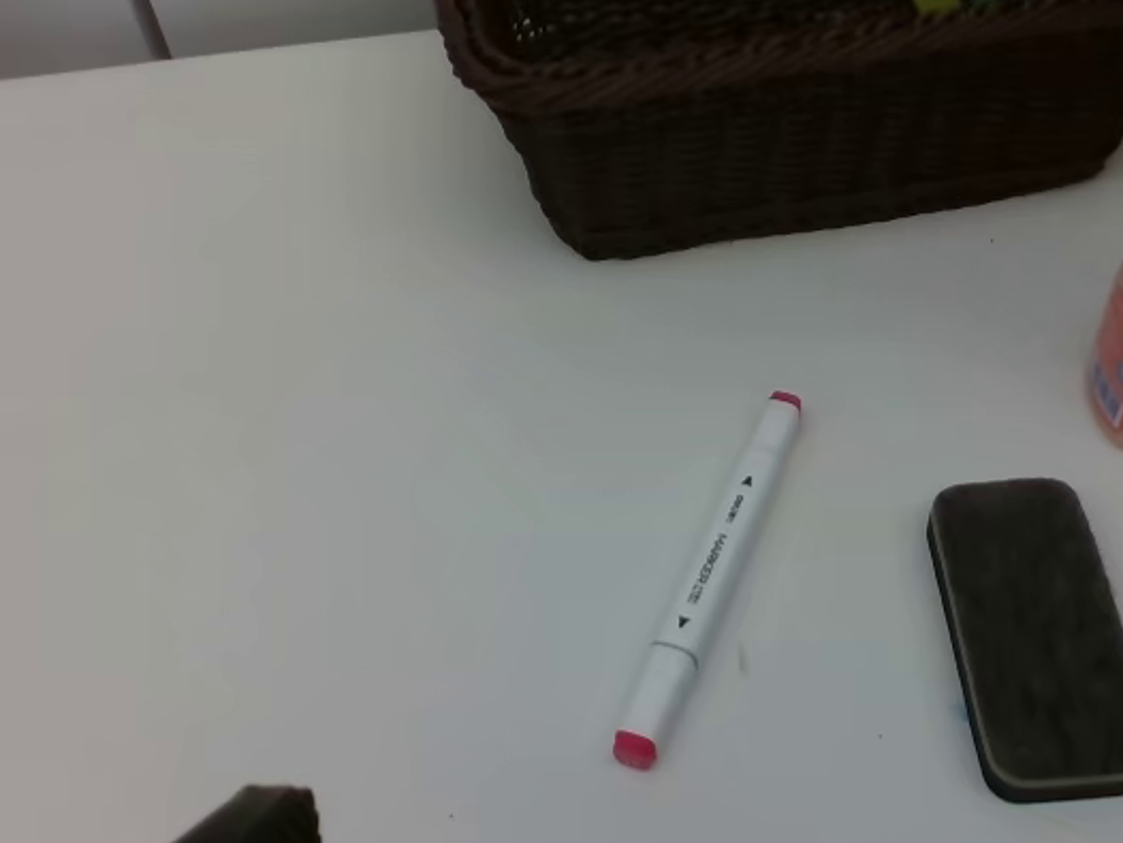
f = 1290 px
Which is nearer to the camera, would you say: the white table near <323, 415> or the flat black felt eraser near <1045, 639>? It's the flat black felt eraser.
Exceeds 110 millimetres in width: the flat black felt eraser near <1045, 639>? No.
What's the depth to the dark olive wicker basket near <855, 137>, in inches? 20.2 inches or so.
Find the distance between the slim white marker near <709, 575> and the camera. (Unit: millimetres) About 450 millimetres.
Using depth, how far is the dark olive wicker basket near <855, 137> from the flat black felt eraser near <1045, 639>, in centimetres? About 21.6 centimetres.
